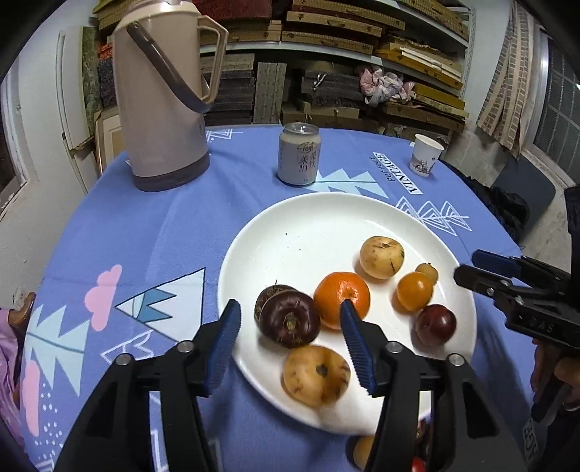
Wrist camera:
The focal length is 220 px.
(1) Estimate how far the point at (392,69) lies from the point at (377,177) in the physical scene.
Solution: 48.0 inches
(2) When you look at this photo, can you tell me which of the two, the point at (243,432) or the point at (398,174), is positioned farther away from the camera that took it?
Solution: the point at (398,174)
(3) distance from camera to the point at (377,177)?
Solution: 15.5 inches
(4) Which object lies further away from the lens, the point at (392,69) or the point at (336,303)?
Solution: the point at (392,69)
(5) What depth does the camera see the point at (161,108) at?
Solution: 9.2 inches
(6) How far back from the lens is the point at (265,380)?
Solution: 5.1 inches
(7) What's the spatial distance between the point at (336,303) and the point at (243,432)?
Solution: 4.9 inches
